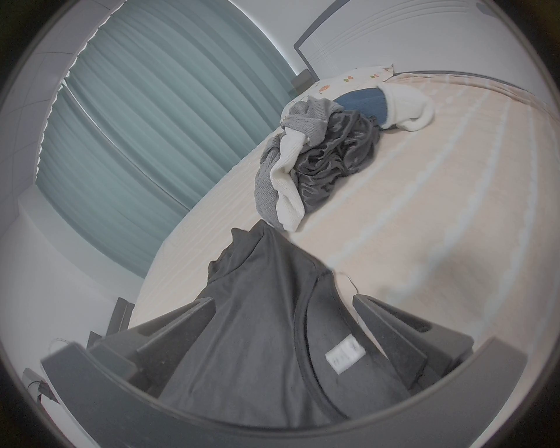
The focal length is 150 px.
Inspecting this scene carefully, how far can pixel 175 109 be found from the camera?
2.872ft

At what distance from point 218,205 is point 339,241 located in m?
0.600

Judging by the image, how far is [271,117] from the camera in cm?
121.4

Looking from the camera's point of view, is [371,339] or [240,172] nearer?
[371,339]

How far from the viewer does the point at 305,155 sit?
207 millimetres

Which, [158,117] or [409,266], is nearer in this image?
[409,266]

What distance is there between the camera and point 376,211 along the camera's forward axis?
17.6 cm

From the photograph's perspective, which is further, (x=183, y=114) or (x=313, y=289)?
(x=183, y=114)

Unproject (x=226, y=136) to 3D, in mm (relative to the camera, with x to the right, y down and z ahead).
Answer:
(-458, -757, 1161)

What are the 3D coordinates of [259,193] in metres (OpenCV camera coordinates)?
(-0.034, -0.051, 0.249)

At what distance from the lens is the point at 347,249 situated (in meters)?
0.172

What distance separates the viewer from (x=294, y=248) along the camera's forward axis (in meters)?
0.216

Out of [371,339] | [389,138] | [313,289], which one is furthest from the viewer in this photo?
[389,138]

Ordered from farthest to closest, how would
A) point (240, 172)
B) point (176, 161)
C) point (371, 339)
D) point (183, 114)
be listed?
point (176, 161), point (183, 114), point (240, 172), point (371, 339)

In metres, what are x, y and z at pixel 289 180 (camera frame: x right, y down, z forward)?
(0.015, -0.064, 0.220)

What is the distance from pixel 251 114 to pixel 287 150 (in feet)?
4.135

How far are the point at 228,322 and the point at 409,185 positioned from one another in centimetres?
32.4

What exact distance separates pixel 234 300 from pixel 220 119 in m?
1.366

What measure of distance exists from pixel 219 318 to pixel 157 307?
0.472 meters

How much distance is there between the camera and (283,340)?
0.142m

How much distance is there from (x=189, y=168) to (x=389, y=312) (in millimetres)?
1563

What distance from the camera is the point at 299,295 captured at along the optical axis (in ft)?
0.557

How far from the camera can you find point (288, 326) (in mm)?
148
